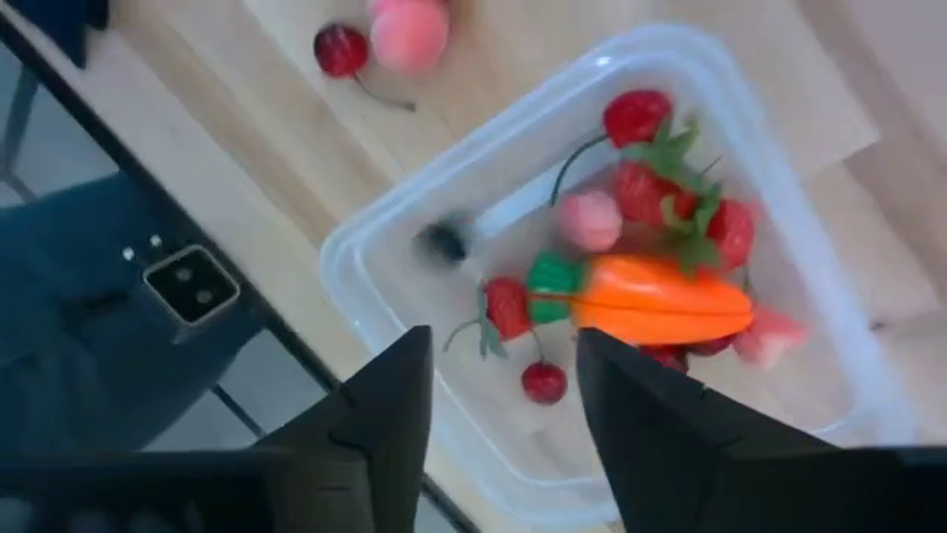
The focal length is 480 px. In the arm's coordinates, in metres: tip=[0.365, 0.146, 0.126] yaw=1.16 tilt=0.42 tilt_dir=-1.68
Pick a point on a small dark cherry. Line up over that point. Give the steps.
Small dark cherry: at (545, 381)
Where the gripper would land: (605, 195)
Offset right in the picture ≈ -0.018 m
Offset up in the picture ≈ -0.106 m
Picture right, in the arm's axes = (cos(yaw), sin(yaw)) = (cos(1.16), sin(1.16)) = (0.399, 0.917)
Picture up, in the arm's axes = (-sin(yaw), cos(yaw)) = (-0.917, 0.399)
Move = offset right × picture right + offset up × picture up = -0.018 × (0.399, 0.917) + (-0.106) × (-0.917, 0.399) = (0.090, -0.059) m
New position = tip + move = (0.365, 0.146) + (0.090, -0.059) = (0.455, 0.087) m
Distance to move = √(0.090² + (-0.059)²) = 0.108 m
Already lined up (within 0.02 m)? 0.108 ≥ 0.02, so no
